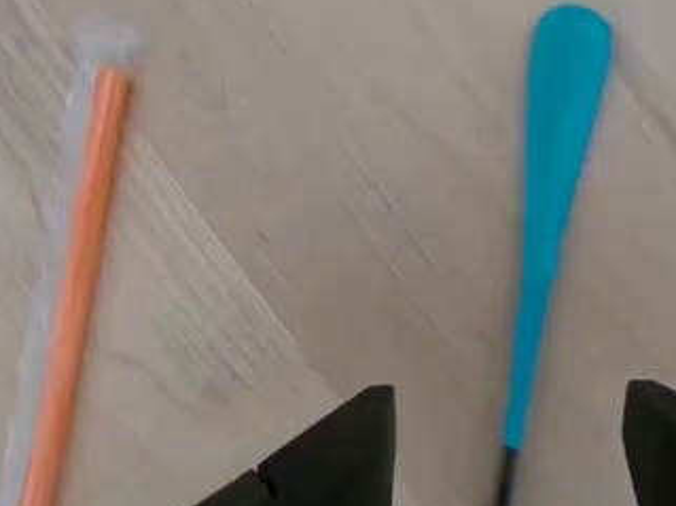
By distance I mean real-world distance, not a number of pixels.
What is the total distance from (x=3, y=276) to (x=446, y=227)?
0.105m

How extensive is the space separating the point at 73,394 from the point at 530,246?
114mm

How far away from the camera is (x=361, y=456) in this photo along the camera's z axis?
7.7 cm

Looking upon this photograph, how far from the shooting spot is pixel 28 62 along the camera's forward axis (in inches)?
6.57

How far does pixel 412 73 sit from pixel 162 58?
5.6cm

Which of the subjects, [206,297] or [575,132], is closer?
[575,132]

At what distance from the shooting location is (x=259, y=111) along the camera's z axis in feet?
0.516

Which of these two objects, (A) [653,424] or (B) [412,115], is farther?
(B) [412,115]

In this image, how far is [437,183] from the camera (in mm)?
151

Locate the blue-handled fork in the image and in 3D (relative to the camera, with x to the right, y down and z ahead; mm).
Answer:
(535, 339), at (44, 19, 147)

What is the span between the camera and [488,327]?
151 millimetres

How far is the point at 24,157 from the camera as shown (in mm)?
169

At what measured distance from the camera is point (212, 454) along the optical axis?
0.549 feet

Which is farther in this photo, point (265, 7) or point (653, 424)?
point (265, 7)

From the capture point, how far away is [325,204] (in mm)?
156

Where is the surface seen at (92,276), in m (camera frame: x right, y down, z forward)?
(-0.056, 0.006, 0.169)

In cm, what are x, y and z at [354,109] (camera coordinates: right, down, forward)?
(0.4, -3.1, 15.3)

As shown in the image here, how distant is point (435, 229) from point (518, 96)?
0.111 feet
